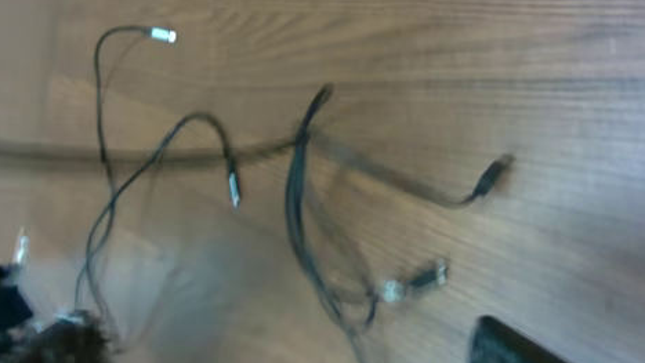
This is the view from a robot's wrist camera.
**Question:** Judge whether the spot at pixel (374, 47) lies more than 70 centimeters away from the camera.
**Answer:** no

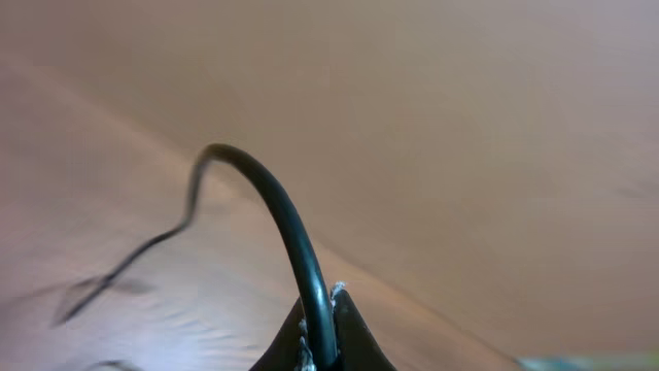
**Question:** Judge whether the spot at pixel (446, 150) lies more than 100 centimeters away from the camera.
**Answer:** no

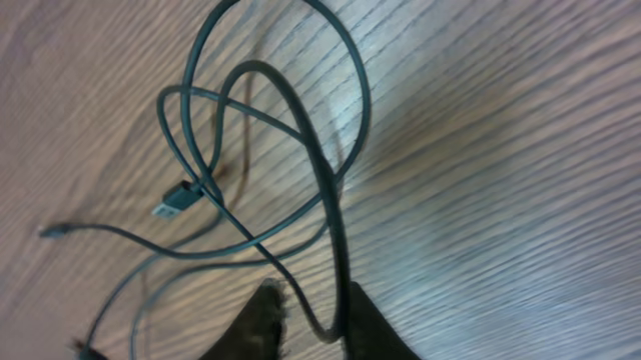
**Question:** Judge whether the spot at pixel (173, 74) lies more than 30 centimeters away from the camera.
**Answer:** no

